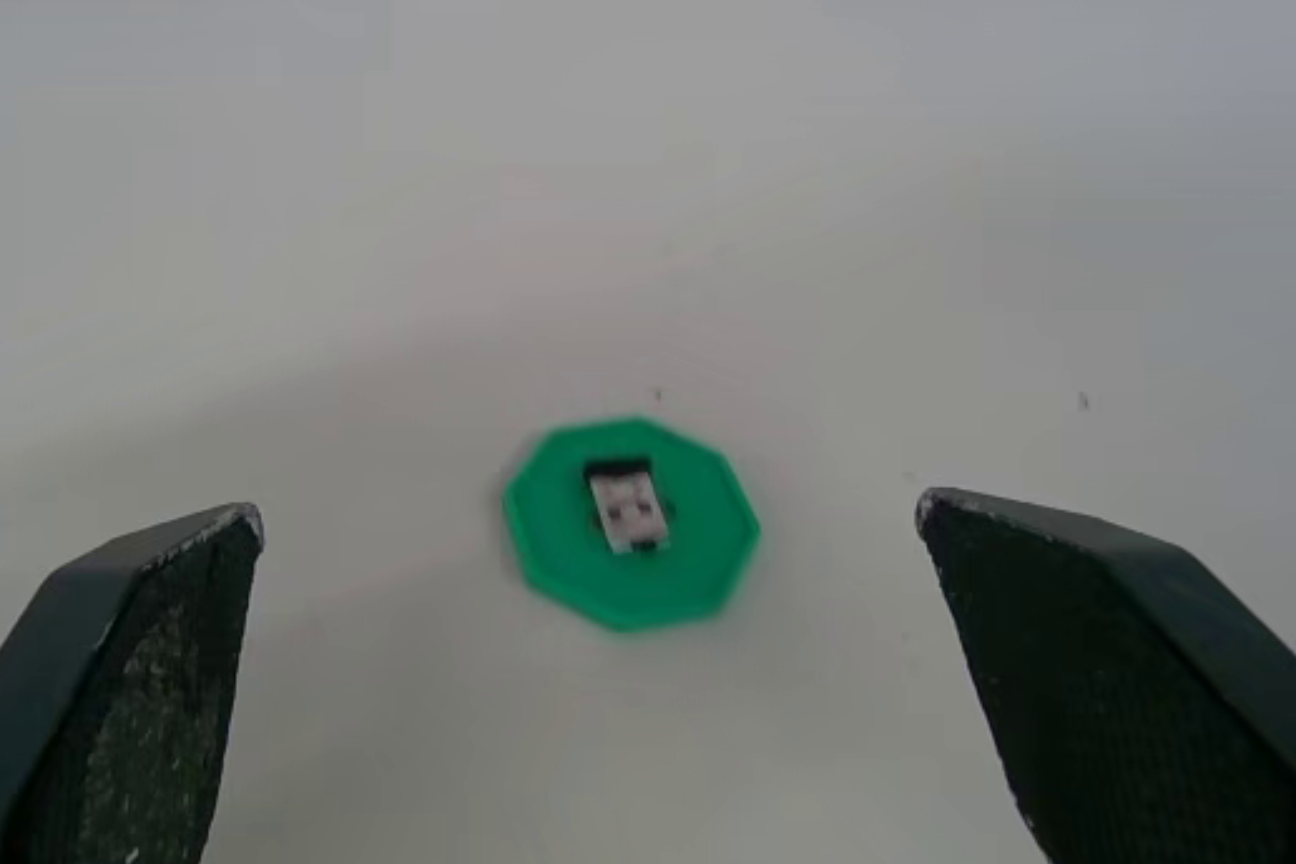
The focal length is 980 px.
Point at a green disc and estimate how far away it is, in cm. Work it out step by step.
Position in the image: (676, 581)
Opposite edges: (522, 469), (738, 576)
Size in pixels = sqrt((738 - 522)^2 + (576 - 469)^2) = 241 px
Actual size ≈ 4.7 cm
Depth = focal length * actual size / size in pixels = 980 * 4.7 / 241 = 19.1 cm
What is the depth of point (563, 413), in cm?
21.0
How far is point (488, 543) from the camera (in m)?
0.19
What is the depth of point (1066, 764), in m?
0.08
